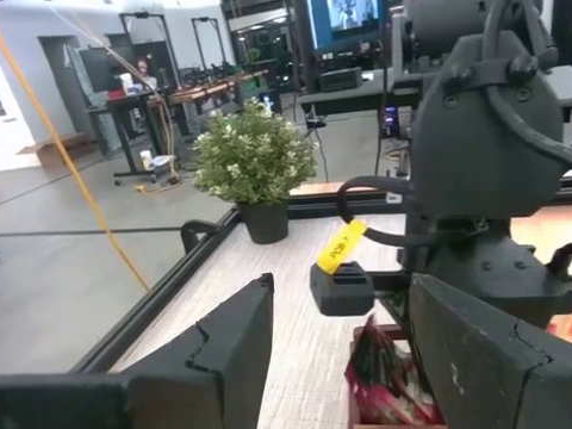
Point column 236, row 81 from point column 212, row 333, distance?
[1] 5.3 m
[2] 2.9 m
[3] 17.7 m
[4] 9.7 m
1
how far is point column 28, row 303 from point column 175, row 33 in real life
[1] 3.6 m
[2] 1.8 m
[3] 0.9 m
1
What distance is point column 175, row 33 from the camera at?
[1] 9.8 m
[2] 4.8 m
[3] 1.1 m
[4] 2.3 m
2
Point column 408, row 64 — depth, in m?
0.2 m
